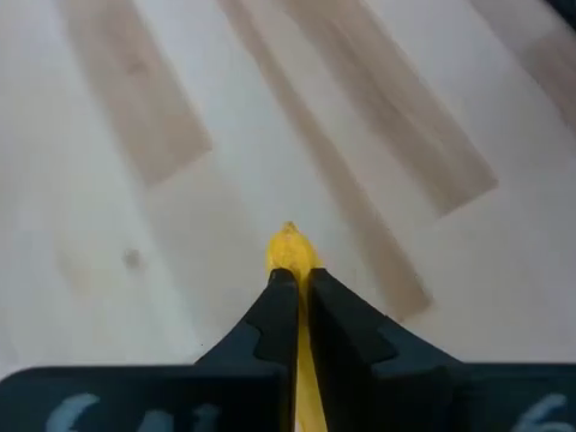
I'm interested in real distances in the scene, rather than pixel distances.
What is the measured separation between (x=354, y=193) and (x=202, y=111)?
78mm

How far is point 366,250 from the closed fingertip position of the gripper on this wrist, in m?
0.049

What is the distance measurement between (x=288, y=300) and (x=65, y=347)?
134mm

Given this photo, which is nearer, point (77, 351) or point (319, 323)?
point (319, 323)

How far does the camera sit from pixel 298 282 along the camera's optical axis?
0.099m

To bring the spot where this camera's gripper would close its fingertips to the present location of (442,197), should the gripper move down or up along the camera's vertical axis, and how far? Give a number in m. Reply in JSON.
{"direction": "up", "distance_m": 0.027}

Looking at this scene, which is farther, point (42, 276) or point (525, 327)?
point (42, 276)

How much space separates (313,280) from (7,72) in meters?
0.210

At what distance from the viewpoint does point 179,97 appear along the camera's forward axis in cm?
17.8

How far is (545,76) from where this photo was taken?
0.495 ft

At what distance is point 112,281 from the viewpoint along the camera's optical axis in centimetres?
16.7

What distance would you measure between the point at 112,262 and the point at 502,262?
157 millimetres

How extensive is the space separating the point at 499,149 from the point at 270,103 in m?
0.092

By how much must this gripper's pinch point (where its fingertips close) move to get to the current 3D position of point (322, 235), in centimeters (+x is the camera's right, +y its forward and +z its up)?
(1.0, 4.5, 1.2)

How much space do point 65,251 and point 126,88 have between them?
0.273 ft

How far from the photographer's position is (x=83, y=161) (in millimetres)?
181

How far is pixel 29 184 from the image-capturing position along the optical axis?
18.4 centimetres

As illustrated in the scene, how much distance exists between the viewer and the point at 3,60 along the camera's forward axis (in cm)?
20.2

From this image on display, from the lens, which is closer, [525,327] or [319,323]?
[319,323]

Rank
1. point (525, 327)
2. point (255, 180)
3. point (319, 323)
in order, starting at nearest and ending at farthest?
1. point (319, 323)
2. point (525, 327)
3. point (255, 180)

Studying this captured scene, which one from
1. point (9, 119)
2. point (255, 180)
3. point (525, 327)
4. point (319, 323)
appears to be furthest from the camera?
point (9, 119)

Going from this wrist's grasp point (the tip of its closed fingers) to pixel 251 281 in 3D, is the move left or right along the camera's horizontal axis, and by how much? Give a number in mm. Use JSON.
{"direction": "left", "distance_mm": 18}

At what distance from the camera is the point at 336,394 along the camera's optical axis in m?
0.076

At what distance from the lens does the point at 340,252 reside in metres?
0.152

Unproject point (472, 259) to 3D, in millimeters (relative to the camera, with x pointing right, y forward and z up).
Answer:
(66, 144, -16)

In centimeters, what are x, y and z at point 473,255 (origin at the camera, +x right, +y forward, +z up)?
(6.7, 14.4, -1.4)

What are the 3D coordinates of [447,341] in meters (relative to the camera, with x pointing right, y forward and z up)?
(0.056, 0.140, -0.044)
